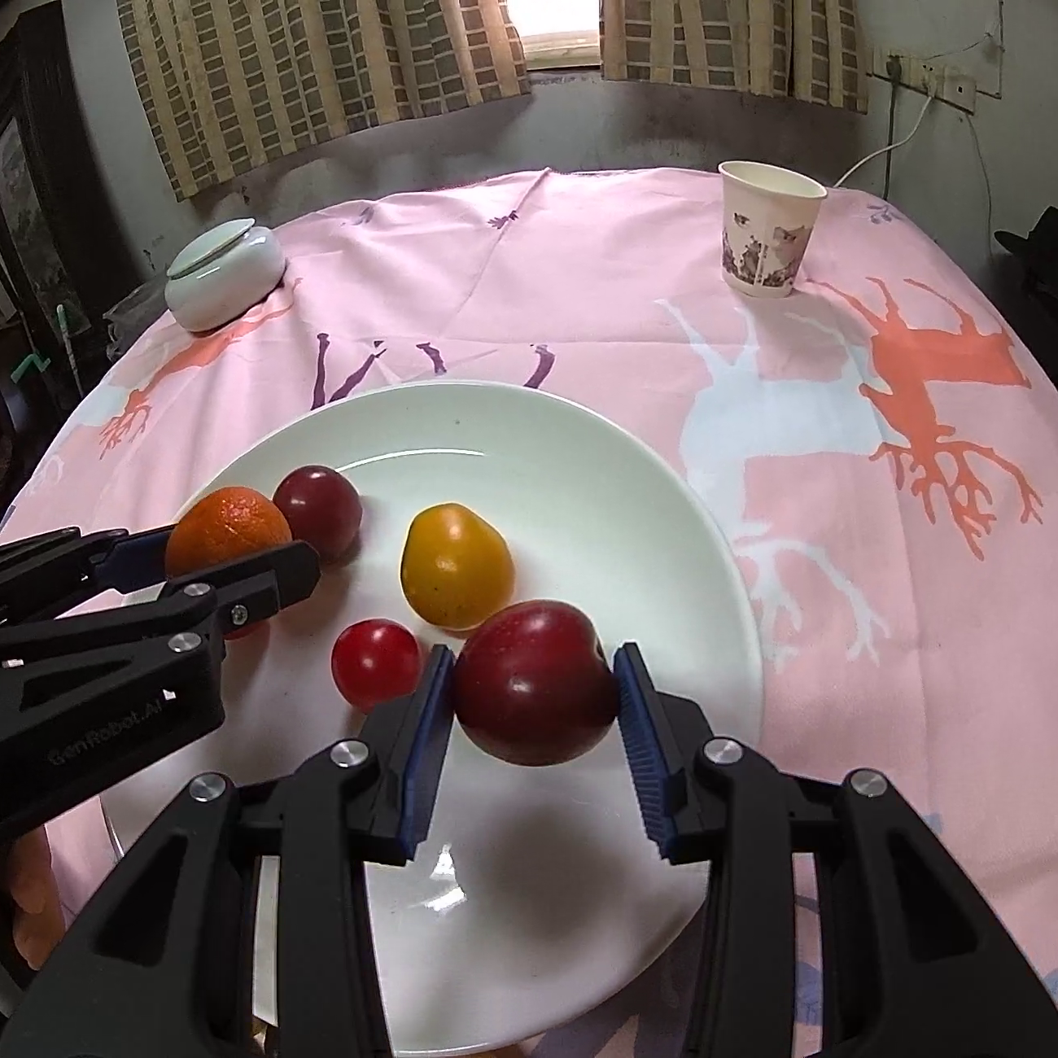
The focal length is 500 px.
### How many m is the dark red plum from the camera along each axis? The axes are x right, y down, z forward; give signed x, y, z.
(-0.001, 0.033, 0.104)

